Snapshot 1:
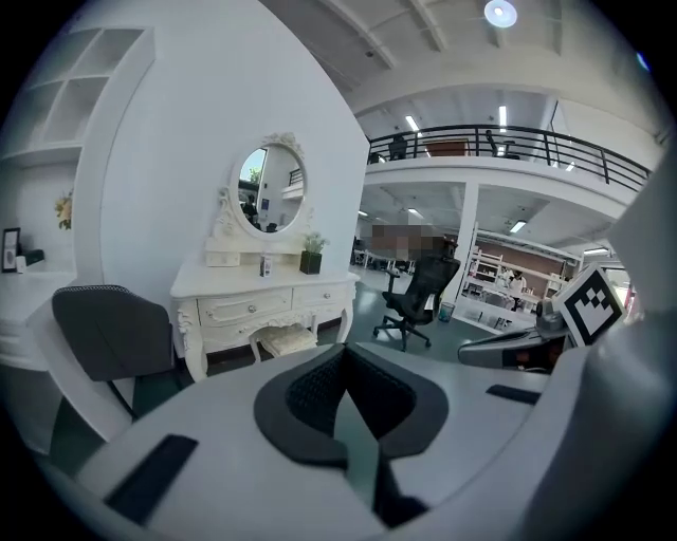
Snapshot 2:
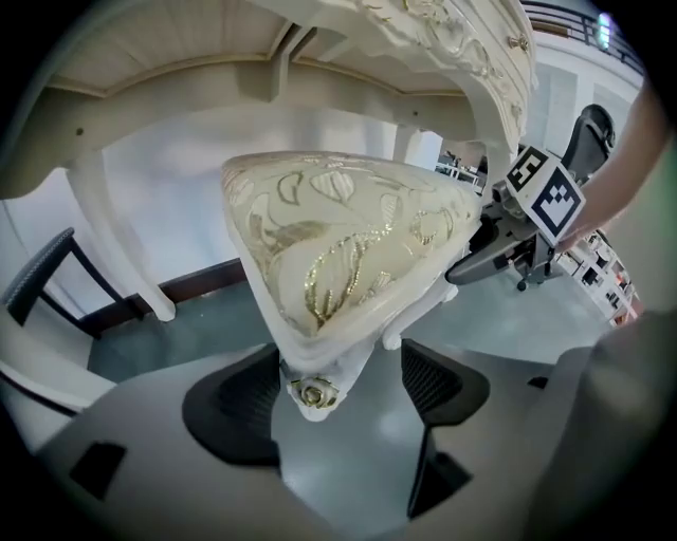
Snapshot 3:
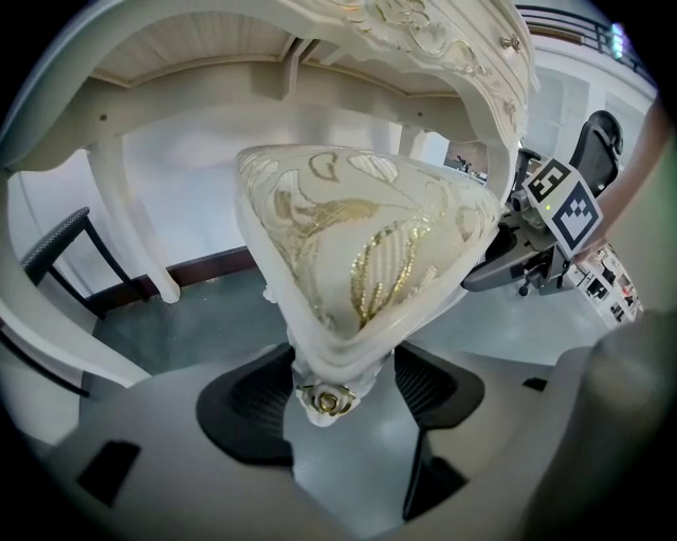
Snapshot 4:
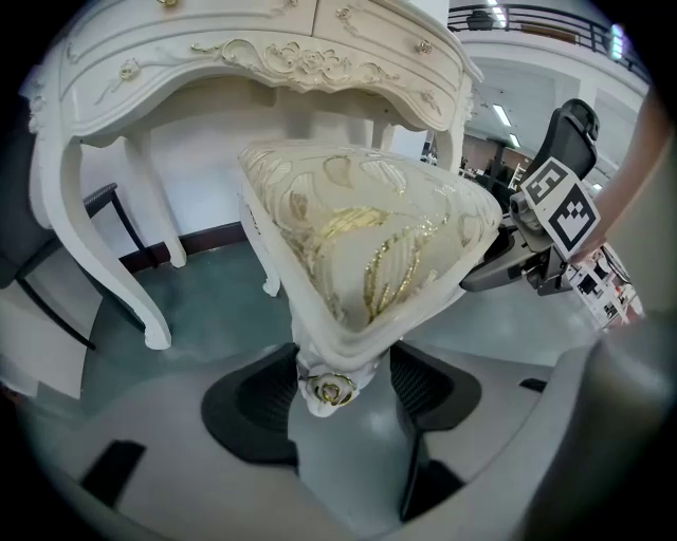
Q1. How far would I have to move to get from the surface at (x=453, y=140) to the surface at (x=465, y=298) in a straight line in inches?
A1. Around 24.8 inches.

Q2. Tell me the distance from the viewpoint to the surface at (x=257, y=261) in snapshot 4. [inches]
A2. Around 23.9 inches.

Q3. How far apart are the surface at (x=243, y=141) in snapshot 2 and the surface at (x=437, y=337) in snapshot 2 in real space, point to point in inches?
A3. Around 31.7 inches.

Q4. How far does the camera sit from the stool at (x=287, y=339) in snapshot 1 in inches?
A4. Around 31.5 inches.

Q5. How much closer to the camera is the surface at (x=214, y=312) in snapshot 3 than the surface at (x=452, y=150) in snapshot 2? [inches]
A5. 117.8 inches.

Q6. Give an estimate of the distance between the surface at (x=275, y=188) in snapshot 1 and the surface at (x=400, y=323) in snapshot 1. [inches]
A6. Around 69.8 inches.

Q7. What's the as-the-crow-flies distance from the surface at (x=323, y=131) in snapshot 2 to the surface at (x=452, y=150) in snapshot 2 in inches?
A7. Around 212.7 inches.

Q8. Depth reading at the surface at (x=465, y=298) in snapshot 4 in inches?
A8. Around 23.8 inches.

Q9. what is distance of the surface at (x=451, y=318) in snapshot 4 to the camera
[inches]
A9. Around 20.5 inches.

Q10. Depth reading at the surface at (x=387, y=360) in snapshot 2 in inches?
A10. Around 15.7 inches.

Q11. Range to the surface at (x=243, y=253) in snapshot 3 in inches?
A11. Around 20.8 inches.

